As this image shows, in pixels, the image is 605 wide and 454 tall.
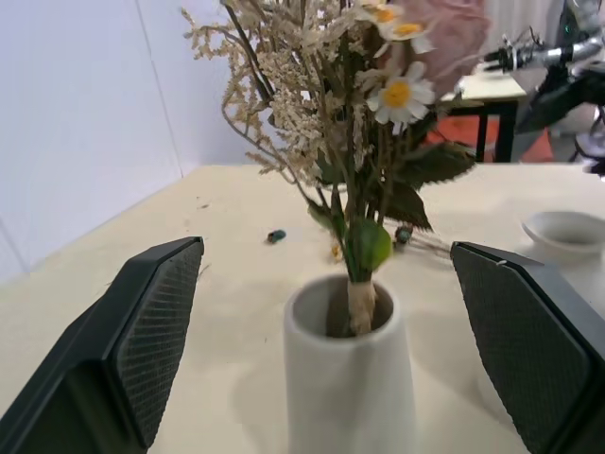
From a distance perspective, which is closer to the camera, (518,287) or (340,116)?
(518,287)

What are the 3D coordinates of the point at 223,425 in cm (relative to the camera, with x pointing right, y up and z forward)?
(-5.8, -14.6, 27.6)

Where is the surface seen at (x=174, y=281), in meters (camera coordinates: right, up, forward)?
(-0.028, -0.011, 0.082)

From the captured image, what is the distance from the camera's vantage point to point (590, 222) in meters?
0.218

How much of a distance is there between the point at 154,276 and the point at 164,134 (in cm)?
81.0

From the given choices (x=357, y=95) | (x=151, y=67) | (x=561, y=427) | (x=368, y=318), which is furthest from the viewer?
(x=151, y=67)

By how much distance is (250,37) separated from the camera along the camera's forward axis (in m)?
0.139

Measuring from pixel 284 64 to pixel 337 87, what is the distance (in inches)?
0.84

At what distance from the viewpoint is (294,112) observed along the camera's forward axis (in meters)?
0.146

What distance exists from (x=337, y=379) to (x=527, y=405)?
0.120 meters

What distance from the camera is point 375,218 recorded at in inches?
6.39

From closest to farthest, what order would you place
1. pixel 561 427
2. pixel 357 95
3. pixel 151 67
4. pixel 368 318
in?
pixel 561 427
pixel 357 95
pixel 368 318
pixel 151 67

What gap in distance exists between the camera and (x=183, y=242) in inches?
3.72

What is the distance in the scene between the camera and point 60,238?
62.9cm

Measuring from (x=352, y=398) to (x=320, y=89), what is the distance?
144 mm

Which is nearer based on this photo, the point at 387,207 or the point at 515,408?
the point at 515,408

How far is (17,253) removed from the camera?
22.40 inches

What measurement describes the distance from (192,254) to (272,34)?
8.8cm

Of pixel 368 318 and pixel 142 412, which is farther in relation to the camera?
pixel 368 318

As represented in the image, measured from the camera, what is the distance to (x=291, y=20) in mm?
131

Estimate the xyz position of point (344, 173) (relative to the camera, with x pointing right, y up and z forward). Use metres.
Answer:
(0.017, 0.023, 0.151)

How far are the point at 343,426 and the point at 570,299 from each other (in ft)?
0.508

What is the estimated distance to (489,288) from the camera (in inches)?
3.31
